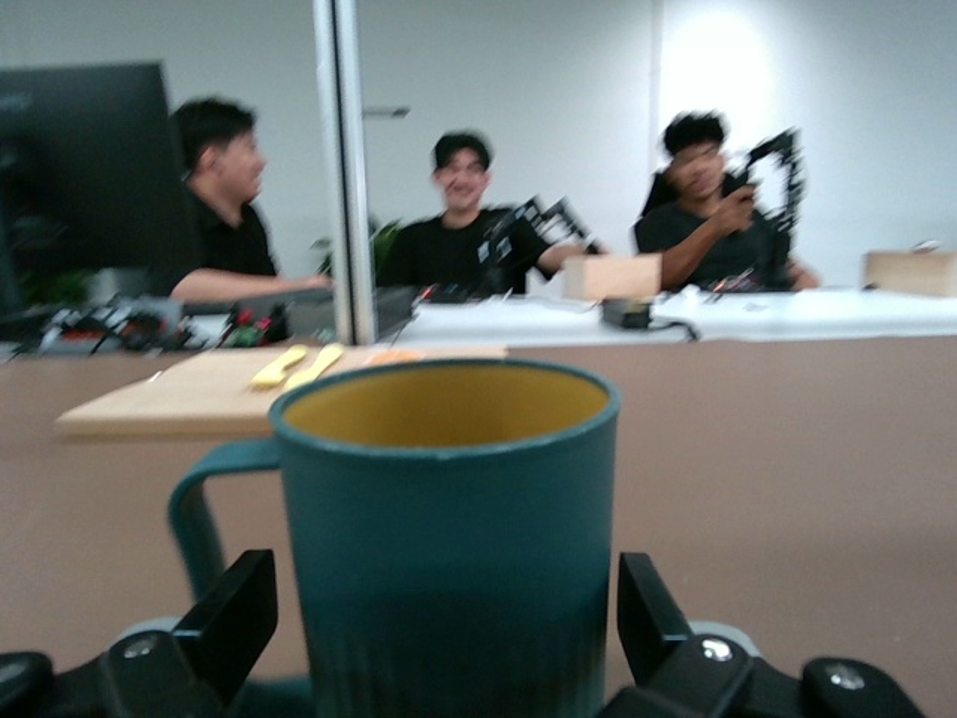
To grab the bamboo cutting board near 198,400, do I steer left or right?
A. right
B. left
B
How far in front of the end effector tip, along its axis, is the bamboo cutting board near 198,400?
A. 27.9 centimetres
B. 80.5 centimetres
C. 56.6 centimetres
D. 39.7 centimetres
A
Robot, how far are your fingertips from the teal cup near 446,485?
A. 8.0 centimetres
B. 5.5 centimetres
A
